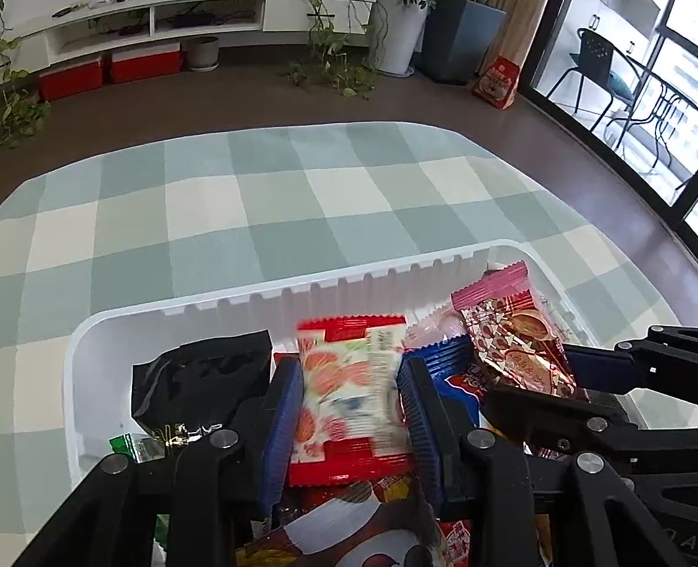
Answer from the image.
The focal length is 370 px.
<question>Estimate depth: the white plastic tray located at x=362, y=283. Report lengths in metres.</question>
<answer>That's 0.187 m.</answer>
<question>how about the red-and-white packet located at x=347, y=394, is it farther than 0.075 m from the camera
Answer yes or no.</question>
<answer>Yes.</answer>
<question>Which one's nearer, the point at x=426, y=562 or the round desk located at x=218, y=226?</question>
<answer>The point at x=426, y=562 sits closer.</answer>
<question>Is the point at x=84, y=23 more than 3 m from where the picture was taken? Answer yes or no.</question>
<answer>No.</answer>
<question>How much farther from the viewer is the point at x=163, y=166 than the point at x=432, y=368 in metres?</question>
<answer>Roughly 0.088 m farther from the camera.</answer>
